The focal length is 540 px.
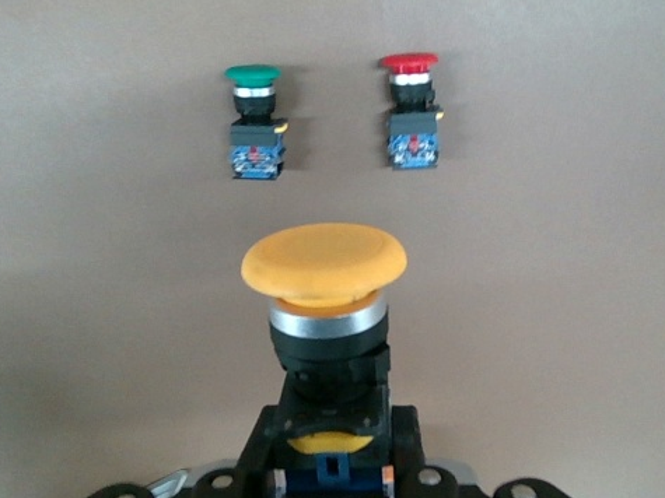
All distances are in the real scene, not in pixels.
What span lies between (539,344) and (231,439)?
0.971ft

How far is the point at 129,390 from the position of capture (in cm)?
51.3

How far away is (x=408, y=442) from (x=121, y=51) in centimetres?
37.2

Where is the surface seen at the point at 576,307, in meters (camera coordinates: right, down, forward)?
(0.201, 0.048, 0.433)

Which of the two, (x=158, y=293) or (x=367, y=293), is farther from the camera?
(x=158, y=293)

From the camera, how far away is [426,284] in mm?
441

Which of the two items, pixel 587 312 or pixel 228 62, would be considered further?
pixel 587 312

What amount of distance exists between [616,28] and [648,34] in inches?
0.90

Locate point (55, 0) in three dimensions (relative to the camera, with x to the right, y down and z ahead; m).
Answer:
(-0.197, -0.177, 0.395)

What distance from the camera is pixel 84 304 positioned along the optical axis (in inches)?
19.09

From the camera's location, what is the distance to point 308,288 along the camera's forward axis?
0.122 meters

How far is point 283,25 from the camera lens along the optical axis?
1.254 feet

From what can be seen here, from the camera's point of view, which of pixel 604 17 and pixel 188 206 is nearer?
pixel 604 17

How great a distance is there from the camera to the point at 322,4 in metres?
0.374

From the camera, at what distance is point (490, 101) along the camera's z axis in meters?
0.384

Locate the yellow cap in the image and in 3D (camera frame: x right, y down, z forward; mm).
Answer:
(324,266), at (-2, 4, 126)

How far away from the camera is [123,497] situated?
113mm

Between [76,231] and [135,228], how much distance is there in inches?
1.99
